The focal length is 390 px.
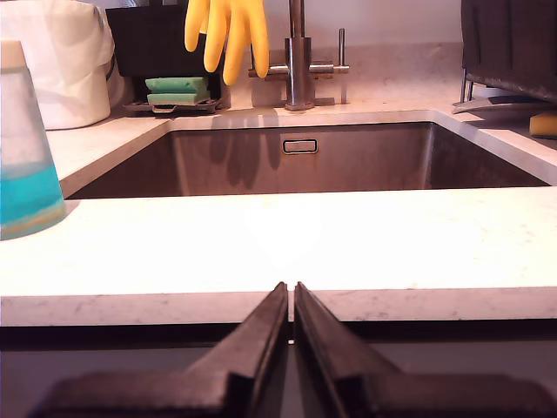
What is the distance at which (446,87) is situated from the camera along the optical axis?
0.83 metres

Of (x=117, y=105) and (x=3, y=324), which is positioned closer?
(x=3, y=324)

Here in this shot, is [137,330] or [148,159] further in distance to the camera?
[148,159]

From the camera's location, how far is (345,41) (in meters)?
0.81

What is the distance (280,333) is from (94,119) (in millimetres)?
662

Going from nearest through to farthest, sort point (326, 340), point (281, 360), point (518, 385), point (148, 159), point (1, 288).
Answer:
1. point (518, 385)
2. point (326, 340)
3. point (281, 360)
4. point (1, 288)
5. point (148, 159)

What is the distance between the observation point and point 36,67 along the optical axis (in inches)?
23.94

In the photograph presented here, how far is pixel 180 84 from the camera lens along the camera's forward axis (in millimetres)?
679

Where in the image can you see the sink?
[313, 158]

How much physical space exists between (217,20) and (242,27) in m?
0.03

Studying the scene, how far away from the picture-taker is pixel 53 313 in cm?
19.6

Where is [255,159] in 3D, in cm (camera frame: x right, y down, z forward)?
(-5.3, -9.2, 73.3)

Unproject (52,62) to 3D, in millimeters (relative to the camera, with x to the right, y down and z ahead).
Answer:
(-352, -224, 606)

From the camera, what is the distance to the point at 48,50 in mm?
600

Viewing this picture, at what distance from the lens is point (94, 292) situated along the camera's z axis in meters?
0.20

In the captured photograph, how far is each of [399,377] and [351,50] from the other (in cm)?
84.2

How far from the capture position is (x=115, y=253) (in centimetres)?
24.1

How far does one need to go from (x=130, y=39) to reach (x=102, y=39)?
0.04 m
